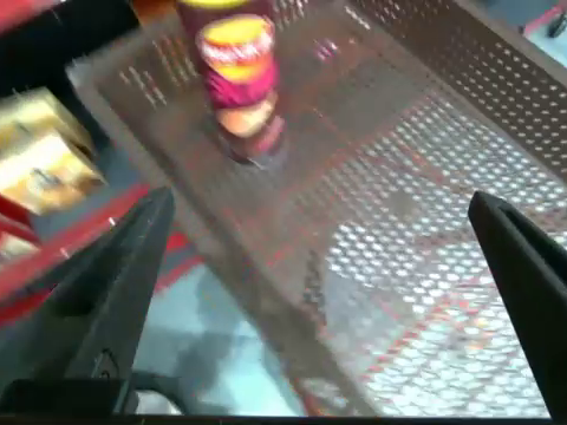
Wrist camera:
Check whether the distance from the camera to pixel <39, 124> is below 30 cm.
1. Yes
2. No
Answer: 2. No
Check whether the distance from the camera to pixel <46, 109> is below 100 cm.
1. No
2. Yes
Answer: 2. Yes
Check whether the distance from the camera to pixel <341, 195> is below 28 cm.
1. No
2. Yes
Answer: 1. No
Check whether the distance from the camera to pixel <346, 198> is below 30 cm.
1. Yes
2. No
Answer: 2. No
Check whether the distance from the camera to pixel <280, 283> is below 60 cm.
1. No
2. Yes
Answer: 2. Yes
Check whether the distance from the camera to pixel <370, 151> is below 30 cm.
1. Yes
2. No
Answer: 2. No
